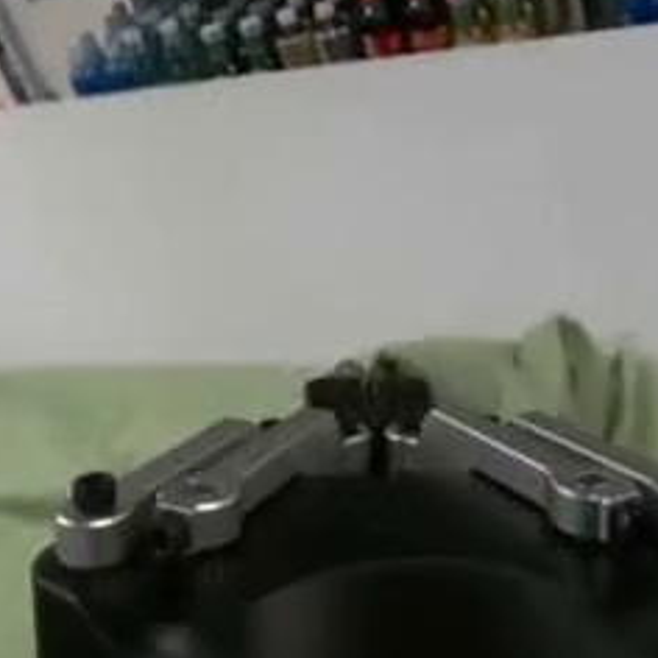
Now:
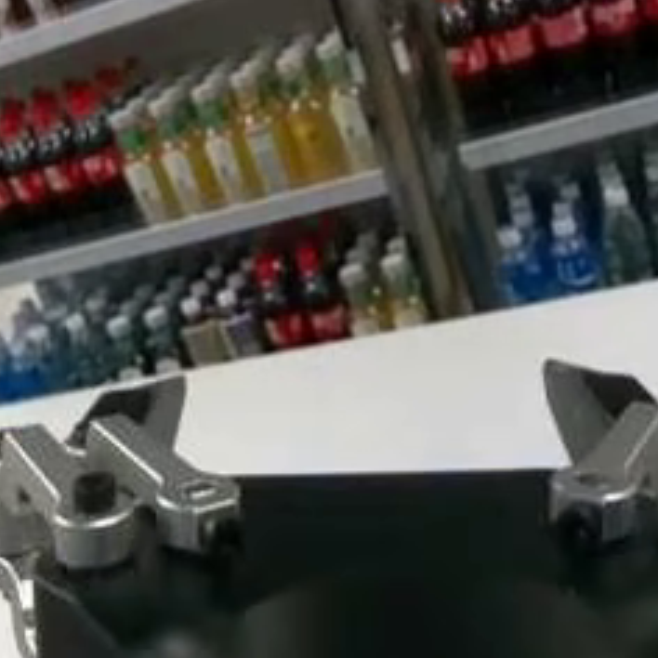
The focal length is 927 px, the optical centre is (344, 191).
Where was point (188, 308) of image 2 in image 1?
[283, 18]
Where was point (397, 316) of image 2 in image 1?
[502, 37]
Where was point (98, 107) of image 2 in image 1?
out of view
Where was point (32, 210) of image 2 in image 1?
out of view
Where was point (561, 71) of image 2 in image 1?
out of view
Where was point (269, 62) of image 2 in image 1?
out of view
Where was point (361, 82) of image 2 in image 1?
out of view
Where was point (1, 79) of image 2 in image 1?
out of view
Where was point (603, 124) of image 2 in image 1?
out of view
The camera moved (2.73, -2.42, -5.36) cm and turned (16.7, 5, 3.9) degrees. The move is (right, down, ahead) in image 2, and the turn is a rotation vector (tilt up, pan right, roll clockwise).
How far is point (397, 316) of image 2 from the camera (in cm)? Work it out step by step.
Match in image 1: (502, 37)
Lens distortion: small
Without the rotation = (502, 37) rotated by (-16.7, -5, -3.9) degrees = (417, 302)
Parallax in x = 417 - 397 = 20 px
Pixels from centre = 417 - 344 = 73 px
Depth = (focal length * move right - pixels from centre * move ahead) / parallax = (927 * 2.73 - 73 * (-5.36)) / 20 = (2530.71 - (-391.28)) / 20 = 2921.99 / 20 = 146.1 cm
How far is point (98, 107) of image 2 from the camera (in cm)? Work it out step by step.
Match in image 1: out of view, so can't triangulate
Estimated depth: about 152.7 cm
